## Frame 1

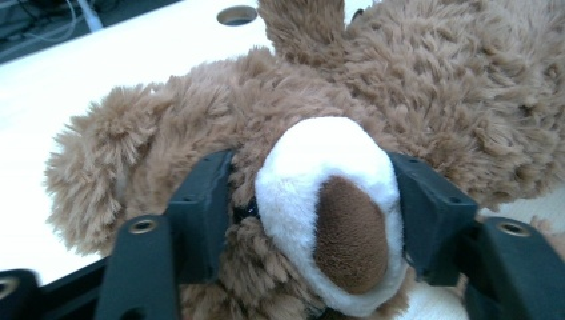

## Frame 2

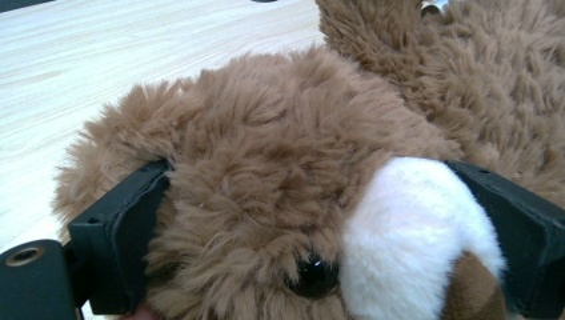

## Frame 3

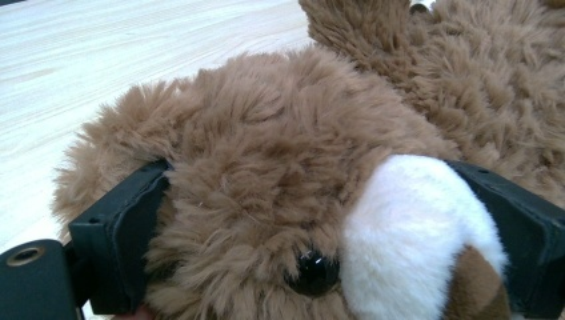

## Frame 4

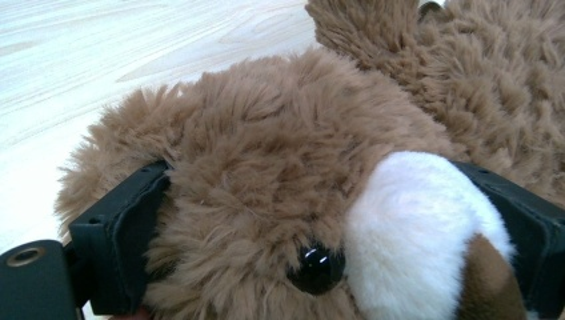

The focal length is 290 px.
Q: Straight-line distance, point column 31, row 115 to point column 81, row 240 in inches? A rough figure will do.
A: Roughly 6 inches.
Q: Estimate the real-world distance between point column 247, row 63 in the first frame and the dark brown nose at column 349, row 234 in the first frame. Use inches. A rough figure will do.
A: Somewhere around 3 inches.
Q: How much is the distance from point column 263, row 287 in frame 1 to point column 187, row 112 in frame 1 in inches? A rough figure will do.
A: 3 inches or so.
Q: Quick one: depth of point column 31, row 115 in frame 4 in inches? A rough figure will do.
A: I'd estimate 7 inches.
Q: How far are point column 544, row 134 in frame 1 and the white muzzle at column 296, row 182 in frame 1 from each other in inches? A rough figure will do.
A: It comes to 5 inches.
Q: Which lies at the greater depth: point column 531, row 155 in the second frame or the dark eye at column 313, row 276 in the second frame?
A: That would be point column 531, row 155 in the second frame.
